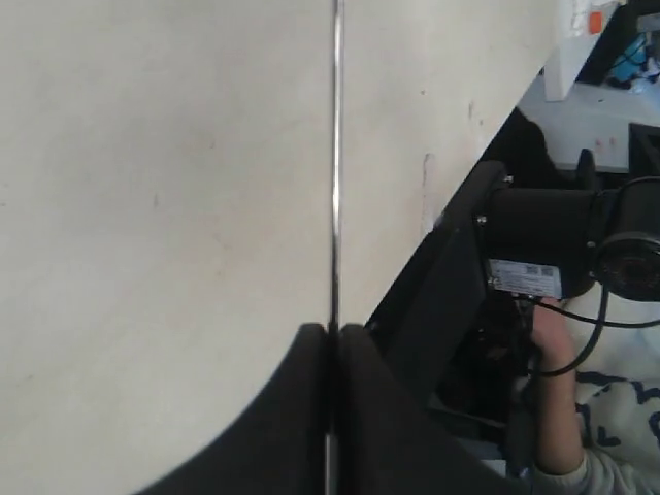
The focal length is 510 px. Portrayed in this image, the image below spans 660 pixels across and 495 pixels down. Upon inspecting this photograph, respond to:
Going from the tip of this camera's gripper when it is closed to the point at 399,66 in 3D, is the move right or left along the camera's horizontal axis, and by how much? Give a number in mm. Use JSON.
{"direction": "right", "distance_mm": 50}

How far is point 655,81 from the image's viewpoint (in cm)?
141.1

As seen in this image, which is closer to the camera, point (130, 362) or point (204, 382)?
point (130, 362)

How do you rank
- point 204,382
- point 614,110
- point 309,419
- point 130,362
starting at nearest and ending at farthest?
1. point 309,419
2. point 130,362
3. point 204,382
4. point 614,110

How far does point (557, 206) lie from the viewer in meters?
0.425

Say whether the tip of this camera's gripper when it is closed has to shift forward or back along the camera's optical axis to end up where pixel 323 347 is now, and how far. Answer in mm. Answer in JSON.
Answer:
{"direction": "back", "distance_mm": 18}

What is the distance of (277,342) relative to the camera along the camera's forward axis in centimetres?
28.0

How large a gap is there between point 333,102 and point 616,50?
1.240 m

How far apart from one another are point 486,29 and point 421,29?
141mm

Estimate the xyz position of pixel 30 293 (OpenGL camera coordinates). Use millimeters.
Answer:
(-103, -24, -177)

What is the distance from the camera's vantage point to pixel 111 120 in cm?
19.8

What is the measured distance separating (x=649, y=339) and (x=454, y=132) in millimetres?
736

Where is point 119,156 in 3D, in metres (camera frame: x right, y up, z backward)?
(-0.082, 0.027, -0.201)

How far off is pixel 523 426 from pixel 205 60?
0.924m

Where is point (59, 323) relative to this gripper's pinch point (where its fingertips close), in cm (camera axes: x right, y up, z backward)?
(-9.9, -0.4, -6.5)

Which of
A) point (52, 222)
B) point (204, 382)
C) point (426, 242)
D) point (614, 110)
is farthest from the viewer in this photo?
point (614, 110)

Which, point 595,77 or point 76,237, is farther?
point 595,77

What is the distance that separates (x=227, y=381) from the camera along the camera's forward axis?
0.823 ft

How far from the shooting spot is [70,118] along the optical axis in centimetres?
18.5

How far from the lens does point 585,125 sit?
1420 millimetres

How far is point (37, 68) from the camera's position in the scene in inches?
6.91

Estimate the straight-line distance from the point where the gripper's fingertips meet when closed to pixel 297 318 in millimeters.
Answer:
176

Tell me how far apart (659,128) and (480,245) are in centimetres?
126.1

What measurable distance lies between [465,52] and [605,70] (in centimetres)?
110.3

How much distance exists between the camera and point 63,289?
18.6 cm

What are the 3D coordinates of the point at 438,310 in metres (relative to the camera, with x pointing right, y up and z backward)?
(0.089, -0.070, -0.411)

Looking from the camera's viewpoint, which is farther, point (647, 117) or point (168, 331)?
point (647, 117)
